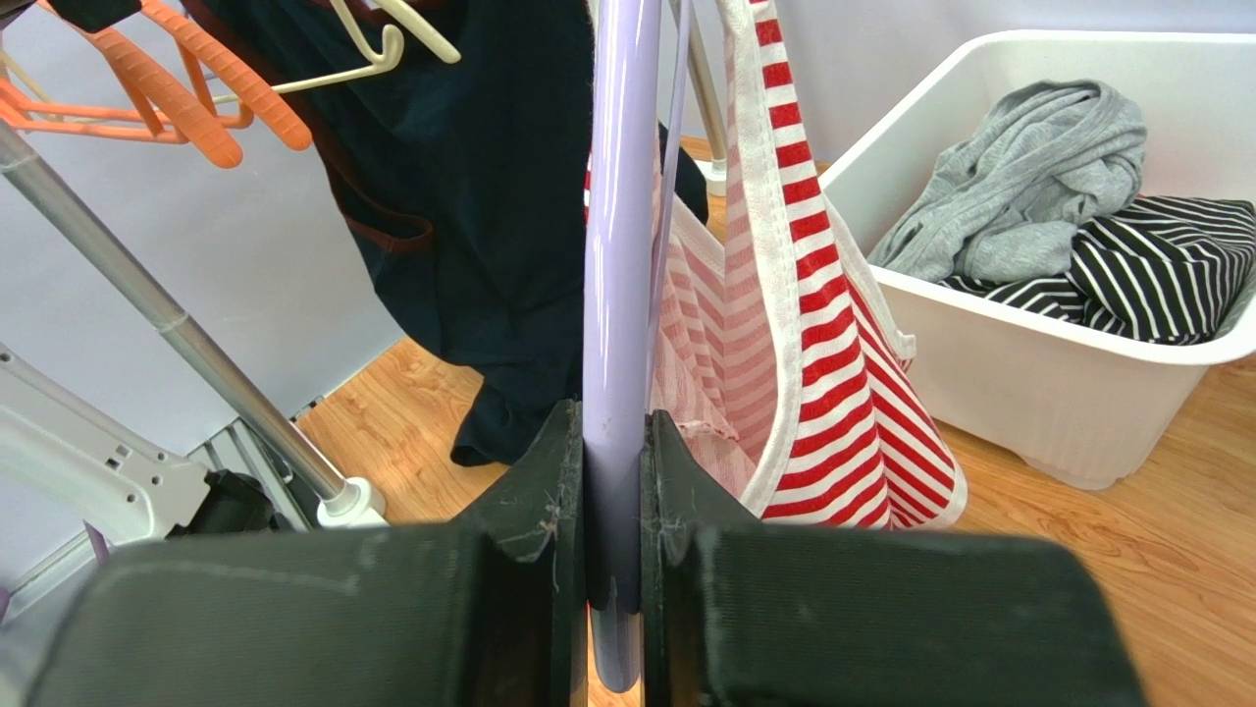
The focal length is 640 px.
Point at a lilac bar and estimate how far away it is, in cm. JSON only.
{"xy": [616, 340], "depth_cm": 11.0}
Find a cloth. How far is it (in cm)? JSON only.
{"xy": [1044, 170], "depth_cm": 44.2}
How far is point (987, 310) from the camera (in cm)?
35.8
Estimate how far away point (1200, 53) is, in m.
0.48
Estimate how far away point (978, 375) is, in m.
0.41
